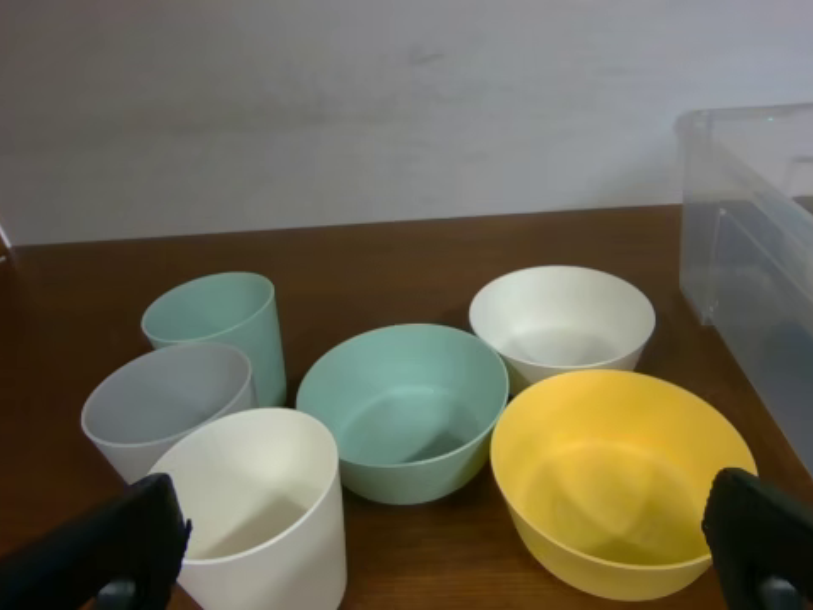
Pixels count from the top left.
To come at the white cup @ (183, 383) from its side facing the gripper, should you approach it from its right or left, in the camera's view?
right
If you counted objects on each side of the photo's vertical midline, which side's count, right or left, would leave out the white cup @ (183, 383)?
right
